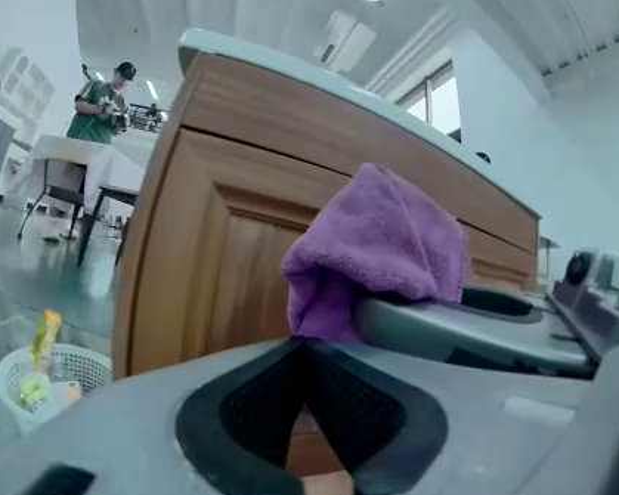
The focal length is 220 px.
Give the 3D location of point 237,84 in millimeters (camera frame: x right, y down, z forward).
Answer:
(-56, -126, 143)

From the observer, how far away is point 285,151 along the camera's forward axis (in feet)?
0.52

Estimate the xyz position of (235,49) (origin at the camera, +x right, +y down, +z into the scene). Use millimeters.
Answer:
(-62, -164, 140)

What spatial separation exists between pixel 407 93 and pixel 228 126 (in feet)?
19.20

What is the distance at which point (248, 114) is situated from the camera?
0.482 ft

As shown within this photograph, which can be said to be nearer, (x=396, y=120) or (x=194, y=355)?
(x=194, y=355)

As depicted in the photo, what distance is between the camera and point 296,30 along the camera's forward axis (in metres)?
3.44

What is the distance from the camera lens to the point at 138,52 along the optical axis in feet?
11.08

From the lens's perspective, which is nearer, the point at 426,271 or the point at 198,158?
the point at 426,271

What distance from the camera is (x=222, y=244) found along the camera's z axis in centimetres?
15.0

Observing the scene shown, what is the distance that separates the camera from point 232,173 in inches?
5.76

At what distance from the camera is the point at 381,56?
12.144 feet

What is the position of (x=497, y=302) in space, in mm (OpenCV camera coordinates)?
(108, 34, 107)

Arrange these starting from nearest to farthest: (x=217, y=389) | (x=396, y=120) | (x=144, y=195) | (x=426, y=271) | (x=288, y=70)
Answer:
(x=217, y=389)
(x=426, y=271)
(x=144, y=195)
(x=288, y=70)
(x=396, y=120)

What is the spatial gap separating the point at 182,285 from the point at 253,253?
0.178 feet

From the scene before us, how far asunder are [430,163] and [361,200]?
6.39 inches

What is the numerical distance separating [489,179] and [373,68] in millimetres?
5633

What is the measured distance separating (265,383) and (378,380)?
0.04 m

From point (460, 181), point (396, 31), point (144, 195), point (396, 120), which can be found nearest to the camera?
point (144, 195)

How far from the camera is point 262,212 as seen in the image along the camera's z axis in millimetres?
158

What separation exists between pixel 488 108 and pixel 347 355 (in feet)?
11.86

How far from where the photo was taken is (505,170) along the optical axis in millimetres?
1959

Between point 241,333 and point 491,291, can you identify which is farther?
point 241,333
